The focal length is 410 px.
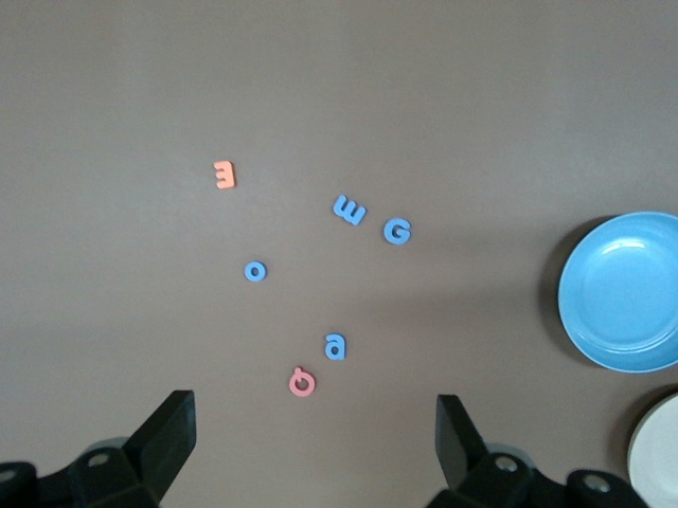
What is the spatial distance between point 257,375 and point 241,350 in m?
0.039

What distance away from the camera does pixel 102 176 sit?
51.4 cm

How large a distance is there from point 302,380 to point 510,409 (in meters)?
0.276

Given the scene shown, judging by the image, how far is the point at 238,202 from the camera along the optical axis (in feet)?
1.690

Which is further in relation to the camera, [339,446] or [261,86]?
[339,446]

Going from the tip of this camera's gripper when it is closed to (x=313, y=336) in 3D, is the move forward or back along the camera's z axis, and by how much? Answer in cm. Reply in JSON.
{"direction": "forward", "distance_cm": 36.8}

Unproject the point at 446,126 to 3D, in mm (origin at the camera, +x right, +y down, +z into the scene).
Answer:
(127, -162, 501)

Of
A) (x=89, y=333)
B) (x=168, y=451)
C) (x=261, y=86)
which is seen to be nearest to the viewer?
(x=168, y=451)

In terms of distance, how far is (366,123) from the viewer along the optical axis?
50.2 cm

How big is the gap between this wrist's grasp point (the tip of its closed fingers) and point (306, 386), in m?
0.391

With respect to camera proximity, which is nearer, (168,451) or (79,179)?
(168,451)

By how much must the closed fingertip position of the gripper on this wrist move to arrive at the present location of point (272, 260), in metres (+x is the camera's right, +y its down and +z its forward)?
(-0.078, -0.059, 0.358)

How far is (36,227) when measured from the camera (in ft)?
1.715

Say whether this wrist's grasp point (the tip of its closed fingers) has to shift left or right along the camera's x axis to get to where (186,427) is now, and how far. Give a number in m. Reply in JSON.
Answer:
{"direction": "left", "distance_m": 0.044}

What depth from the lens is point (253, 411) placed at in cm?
54.5

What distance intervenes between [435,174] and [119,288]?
430 millimetres

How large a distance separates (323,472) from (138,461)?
499 millimetres

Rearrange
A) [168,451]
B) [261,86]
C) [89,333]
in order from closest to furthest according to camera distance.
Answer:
[168,451] < [261,86] < [89,333]

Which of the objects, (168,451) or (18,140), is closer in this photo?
(168,451)

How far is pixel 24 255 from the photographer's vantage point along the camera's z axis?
527 millimetres

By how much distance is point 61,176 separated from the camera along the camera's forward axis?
51.5 cm

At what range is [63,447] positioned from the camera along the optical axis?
55.4 cm

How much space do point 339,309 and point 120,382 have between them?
31.0 cm

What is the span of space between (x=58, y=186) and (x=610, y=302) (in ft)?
2.340

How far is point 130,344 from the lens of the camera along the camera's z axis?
1.764ft

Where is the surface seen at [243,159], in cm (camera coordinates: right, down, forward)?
(-12.3, -12.3, 50.9)

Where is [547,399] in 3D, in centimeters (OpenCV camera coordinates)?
(26.9, 18.6, 53.6)
